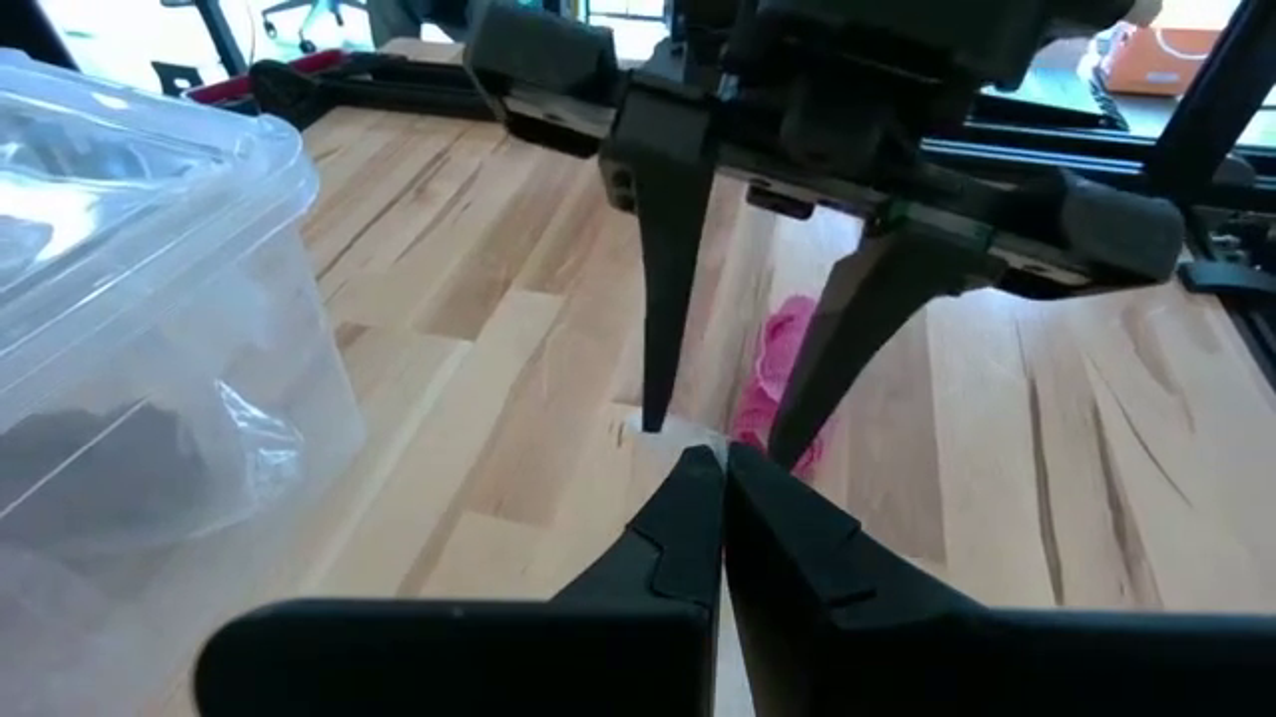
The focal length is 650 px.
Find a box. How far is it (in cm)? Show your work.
Location: (184, 427)
Opposite edges: (181, 102), (181, 672)
Apparent span = 672 - 102 = 570 px
True span ≈ 22.1 cm
Depth = focal length · true span / apparent span = 650 · 22.1 / 570 = 25.2 cm
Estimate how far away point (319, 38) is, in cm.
290.1
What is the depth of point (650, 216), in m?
0.174
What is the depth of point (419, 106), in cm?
60.2
